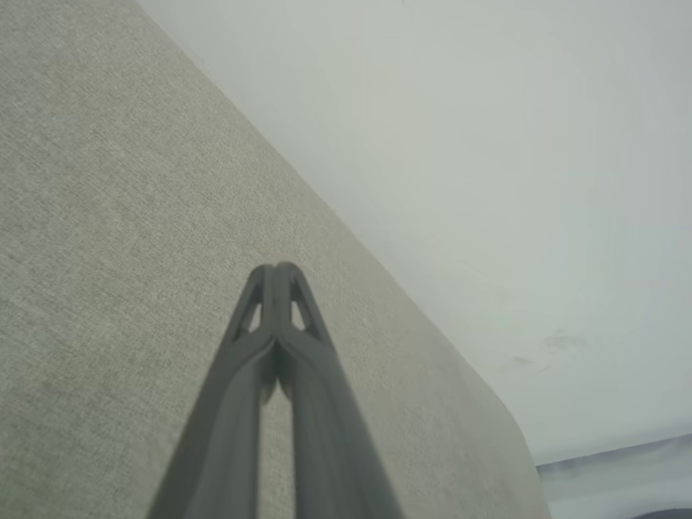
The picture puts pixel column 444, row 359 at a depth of 507 millimeters.
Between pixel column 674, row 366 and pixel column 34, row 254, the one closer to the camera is pixel column 34, row 254.
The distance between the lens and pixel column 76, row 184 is 186 millimeters.
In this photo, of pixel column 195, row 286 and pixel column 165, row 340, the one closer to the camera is pixel column 165, row 340.
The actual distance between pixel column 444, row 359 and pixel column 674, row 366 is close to 709 millimeters.
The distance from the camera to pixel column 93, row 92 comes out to 224 millimeters.
